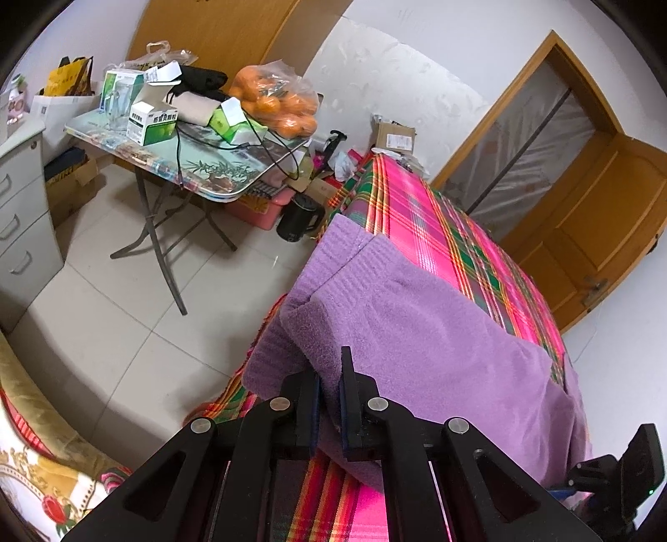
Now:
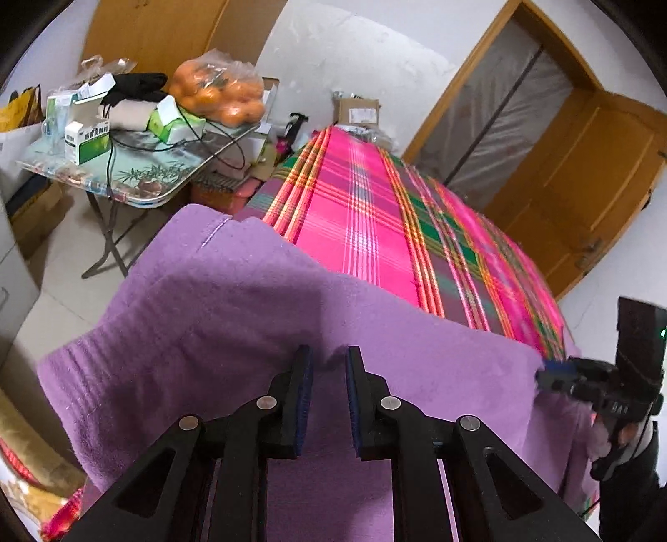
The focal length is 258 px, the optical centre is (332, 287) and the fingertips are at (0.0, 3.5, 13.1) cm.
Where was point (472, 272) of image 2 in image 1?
[496, 296]
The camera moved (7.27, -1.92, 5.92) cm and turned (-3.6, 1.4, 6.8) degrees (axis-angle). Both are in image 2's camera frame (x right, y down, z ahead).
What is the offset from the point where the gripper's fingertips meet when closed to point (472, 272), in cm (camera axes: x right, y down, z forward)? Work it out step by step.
Same point in image 1: (496, 296)
Lens distortion: too large to triangulate
Estimated depth ≈ 31.2 cm
Right of the camera ≈ 19.0 cm
Down from the camera ≈ -2.0 cm
From the fingertips = (right, down, depth) - fingertips = (19.0, -2.0, 31.2) - (0.0, 3.5, 13.1) = (19.0, -5.5, 18.1) cm
If I closed now, would that point be between the fingertips? no
